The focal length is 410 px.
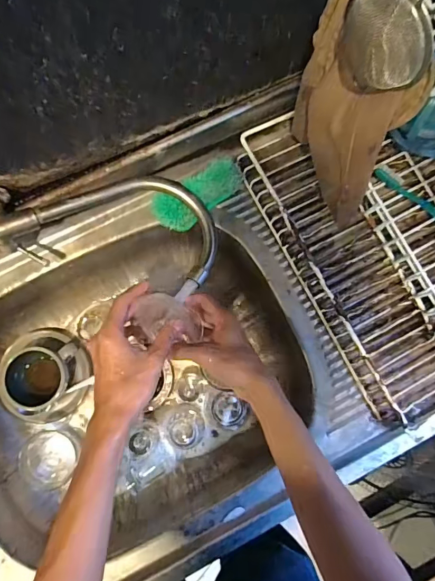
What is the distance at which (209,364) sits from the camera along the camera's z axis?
446mm

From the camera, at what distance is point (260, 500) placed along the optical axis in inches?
20.64

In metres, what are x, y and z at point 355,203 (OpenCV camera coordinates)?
(0.170, -0.107, 0.512)

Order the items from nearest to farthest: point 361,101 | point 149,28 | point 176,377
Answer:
1. point 149,28
2. point 361,101
3. point 176,377

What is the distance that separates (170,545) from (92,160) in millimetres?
483

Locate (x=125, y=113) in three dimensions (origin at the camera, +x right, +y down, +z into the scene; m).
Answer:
(-0.099, -0.191, 0.447)

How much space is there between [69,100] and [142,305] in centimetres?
21.7

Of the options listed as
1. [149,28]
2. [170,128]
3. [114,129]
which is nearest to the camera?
[149,28]

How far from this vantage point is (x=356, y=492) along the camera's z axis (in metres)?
1.162

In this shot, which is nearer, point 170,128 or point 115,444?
point 115,444

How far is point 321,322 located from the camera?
1.834 feet

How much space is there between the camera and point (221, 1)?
372 mm

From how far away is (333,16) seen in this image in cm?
38.8

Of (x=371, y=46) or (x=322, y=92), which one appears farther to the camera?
(x=322, y=92)

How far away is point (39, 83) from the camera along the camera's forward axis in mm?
352

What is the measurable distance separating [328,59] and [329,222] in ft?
0.695

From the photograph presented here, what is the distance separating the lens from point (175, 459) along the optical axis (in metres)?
0.637

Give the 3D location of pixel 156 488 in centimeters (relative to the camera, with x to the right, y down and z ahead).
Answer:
(-9.4, 30.3, 62.5)

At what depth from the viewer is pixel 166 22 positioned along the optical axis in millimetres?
358

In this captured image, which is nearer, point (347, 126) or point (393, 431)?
point (347, 126)

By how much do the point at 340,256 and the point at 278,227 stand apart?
9.3 cm

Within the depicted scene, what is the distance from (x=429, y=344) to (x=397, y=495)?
0.855 metres

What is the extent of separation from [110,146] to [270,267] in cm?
25.9
